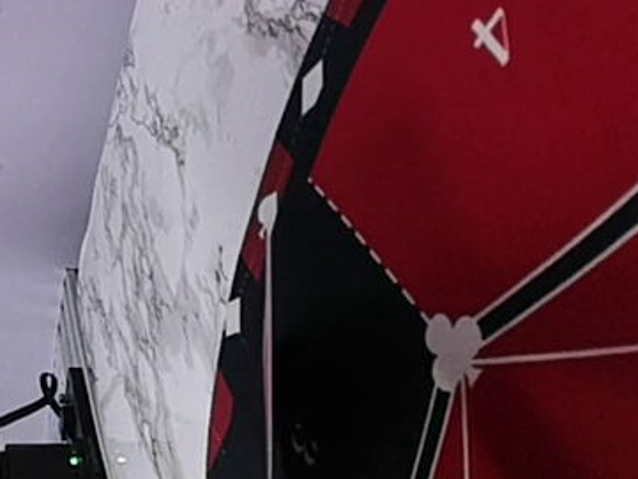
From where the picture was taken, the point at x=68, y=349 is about 54.5cm away.
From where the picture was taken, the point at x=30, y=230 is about 52.9cm away.
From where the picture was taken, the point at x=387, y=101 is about 14.1cm away.
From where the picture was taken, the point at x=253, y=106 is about 21.2cm away.
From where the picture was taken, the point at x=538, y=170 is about 10.3cm away.
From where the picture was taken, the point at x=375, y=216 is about 14.4cm away.
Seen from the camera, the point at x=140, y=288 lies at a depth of 32.1cm.
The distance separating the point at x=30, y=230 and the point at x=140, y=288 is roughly 27.3cm.
